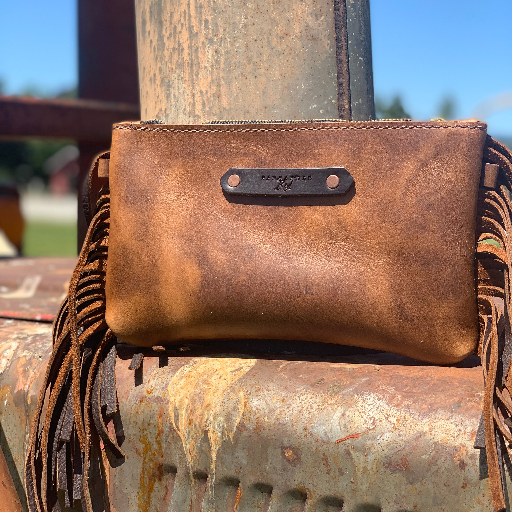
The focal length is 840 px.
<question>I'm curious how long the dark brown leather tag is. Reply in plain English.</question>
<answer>8.9 centimetres end to end.</answer>
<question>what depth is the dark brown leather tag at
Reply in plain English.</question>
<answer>Around 56.7 centimetres.</answer>
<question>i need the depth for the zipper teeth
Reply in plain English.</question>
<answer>Depth: 56.7 centimetres.</answer>
